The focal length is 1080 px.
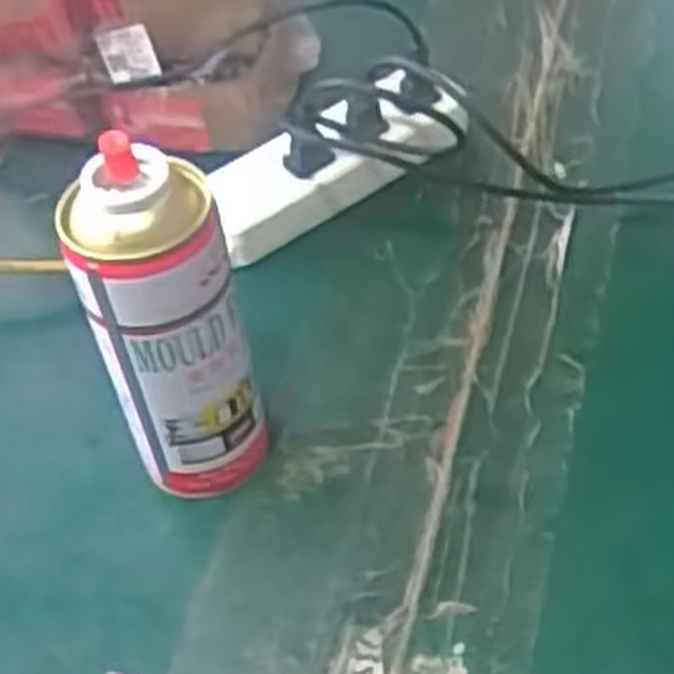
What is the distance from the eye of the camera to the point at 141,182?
42.1 centimetres

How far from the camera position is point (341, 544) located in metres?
0.498

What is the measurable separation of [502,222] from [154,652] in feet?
1.062

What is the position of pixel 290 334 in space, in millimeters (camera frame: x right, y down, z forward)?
(-26, -1, 601)

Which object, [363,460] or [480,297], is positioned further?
[480,297]

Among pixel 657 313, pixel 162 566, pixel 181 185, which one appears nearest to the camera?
pixel 181 185

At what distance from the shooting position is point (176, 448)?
0.495 m

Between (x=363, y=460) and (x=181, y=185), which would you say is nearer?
(x=181, y=185)

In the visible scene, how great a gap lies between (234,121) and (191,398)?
26.8 centimetres

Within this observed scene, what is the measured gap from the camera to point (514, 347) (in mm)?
577

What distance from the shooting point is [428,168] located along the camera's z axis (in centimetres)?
66.9

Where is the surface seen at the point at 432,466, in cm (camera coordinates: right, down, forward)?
(4.7, 6.4, 52.5)

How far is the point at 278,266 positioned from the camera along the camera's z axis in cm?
64.9

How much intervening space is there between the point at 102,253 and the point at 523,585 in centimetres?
23.2

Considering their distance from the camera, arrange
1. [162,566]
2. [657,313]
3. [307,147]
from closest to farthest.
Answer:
[162,566] → [657,313] → [307,147]

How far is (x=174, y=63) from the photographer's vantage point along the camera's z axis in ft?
2.183

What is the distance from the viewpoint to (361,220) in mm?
669

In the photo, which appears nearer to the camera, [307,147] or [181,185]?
[181,185]

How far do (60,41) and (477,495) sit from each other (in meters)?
0.363

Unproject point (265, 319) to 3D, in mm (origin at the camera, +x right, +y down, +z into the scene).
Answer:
(-41, -9, 617)

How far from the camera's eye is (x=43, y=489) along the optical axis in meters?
0.527

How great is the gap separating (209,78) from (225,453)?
0.268 m

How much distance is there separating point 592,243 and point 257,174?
20.0 centimetres
